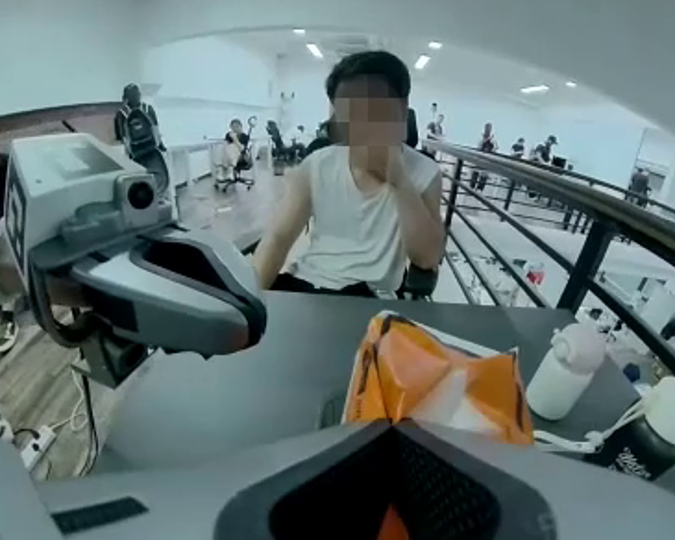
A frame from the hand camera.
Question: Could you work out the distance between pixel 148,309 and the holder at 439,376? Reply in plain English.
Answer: I get 13.2 cm.

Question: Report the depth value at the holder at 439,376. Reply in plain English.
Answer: Maybe 11.3 cm.

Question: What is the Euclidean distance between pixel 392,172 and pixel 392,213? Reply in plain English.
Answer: Straight line: 14.6 cm.

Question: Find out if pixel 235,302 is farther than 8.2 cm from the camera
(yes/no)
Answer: Yes

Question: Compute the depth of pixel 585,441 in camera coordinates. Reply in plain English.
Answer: 23.6 cm, roughly.

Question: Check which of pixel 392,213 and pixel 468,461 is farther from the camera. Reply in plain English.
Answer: Pixel 392,213 is the farther one.

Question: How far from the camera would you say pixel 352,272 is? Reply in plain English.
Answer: It's roughly 83.8 cm from the lens.

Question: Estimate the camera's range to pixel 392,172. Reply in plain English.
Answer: That's 63.3 cm.

